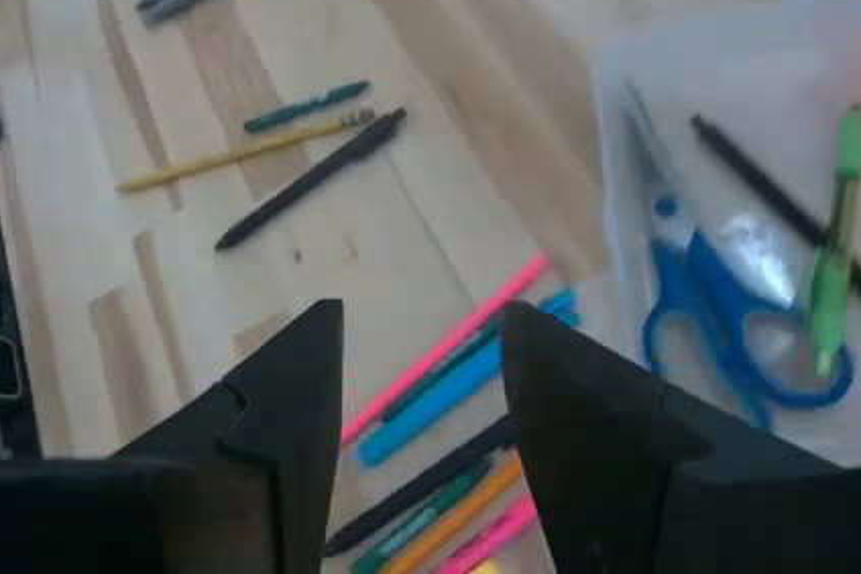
Would the claim 'the green pen at (831, 275) sits to the left of the pink pencil at (536, 265) from the camera's view' be a mistake? Yes.
Which way should the gripper move sideways to back away from the green pen at (831, 275), left or right, from the camera's view? Left.
Suppose the pink pencil at (536, 265) leans over sideways onto the black pen at (383, 129). Which side of the pink pencil at (536, 265) should be propped, left or right, camera's view? Left.
If a horizontal line swept down the image from its top edge, which would it touch first, the yellow marker at (265, 145) or the green pen at (831, 275)? The yellow marker.
Treating the picture as a map oriented with north at the top, which is further south: the pink pencil at (536, 265) or the black pen at (383, 129)? The pink pencil.
Would a person facing the camera need to reach to their right to get the yellow marker at (265, 145)? Yes.
